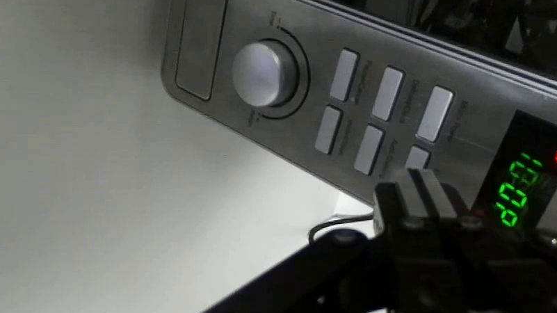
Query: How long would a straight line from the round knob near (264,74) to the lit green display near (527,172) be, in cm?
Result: 12.7
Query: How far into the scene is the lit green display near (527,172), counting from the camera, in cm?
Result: 19.2
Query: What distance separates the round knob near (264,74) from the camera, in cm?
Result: 24.7
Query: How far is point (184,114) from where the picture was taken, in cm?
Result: 37.3
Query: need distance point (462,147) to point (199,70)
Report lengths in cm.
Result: 15.3
